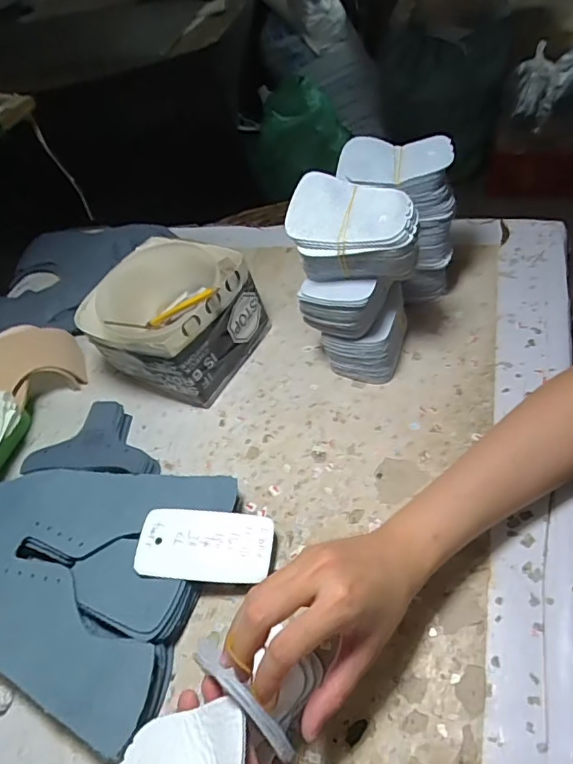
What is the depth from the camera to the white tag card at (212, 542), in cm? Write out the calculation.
Edge pixels: (138, 539), (272, 553)
Real span across the line of sight ~ 10.6 cm
Apparent span = sqrt((272 - 138)**2 + (553 - 539)**2) = 135 px
Focal length ~ 520 px
Distance = focal length * real span / apparent span = 520 * 10.6 / 135 = 40.8 cm
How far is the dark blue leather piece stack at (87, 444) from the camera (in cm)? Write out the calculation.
Edge pixels: (20, 469), (160, 469)
Real span across the line of sight ~ 14.1 cm
Apparent span = 160 - 20 = 140 px
Distance = focal length * real span / apparent span = 520 * 14.1 / 140 = 52.4 cm
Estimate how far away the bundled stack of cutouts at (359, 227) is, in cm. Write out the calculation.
Edge pixels: (284, 227), (418, 227)
Real span across the line of sight ~ 11.3 cm
Apparent span = 418 - 284 = 134 px
Distance = focal length * real span / apparent span = 520 * 11.3 / 134 = 43.9 cm
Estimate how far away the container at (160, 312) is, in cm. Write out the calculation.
Edge pixels: (236, 251), (134, 381)
Real span across the line of sight ~ 17.5 cm
Apparent span = sqrt((236 - 134)**2 + (381 - 251)**2) = 165 px
Distance = focal length * real span / apparent span = 520 * 17.5 / 165 = 55.2 cm
